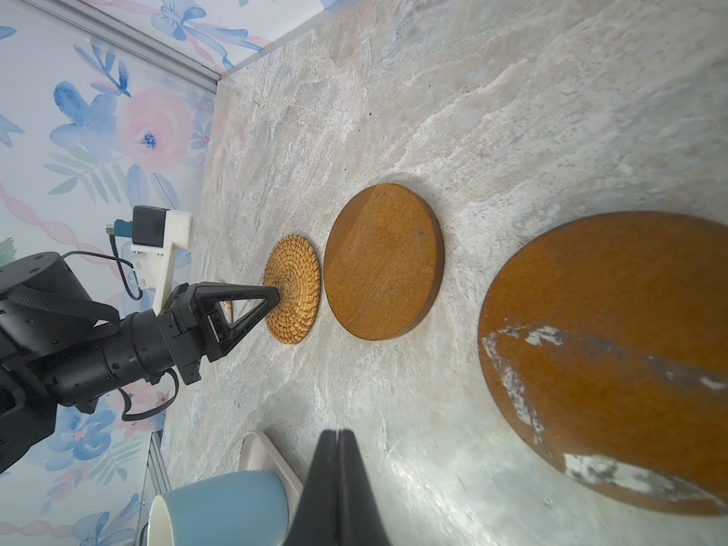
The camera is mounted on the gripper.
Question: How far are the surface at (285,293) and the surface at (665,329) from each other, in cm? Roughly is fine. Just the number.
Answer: 27

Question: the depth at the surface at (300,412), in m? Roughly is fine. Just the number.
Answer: 0.29

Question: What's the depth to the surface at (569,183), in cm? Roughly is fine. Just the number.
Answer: 16

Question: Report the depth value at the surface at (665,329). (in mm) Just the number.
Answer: 127

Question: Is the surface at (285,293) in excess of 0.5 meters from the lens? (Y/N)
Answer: N

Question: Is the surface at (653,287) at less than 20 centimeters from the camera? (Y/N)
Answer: Y

